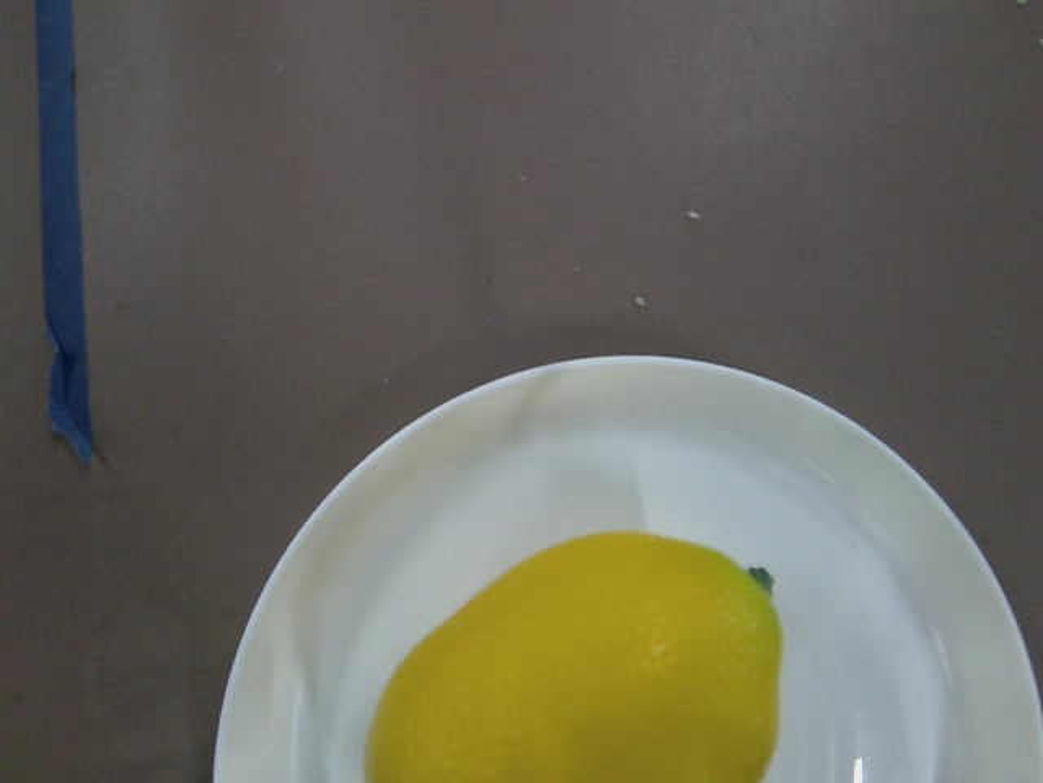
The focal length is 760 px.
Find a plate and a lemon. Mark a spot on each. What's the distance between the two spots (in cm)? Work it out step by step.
Plate: pixel (538, 442), depth ≈ 18.6 cm
Lemon: pixel (585, 667), depth ≈ 14.5 cm
Gap in the image plane ≈ 4.1 cm
Depth gap = 18.6 - 14.5 = 4.1 cm
Straight-line distance = √(gap in the image plane² + depth gap²) = √(4.1² + 4.1²) = 5.8 cm
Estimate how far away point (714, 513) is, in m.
0.188
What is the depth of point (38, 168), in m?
0.195
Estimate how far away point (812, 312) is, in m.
0.201
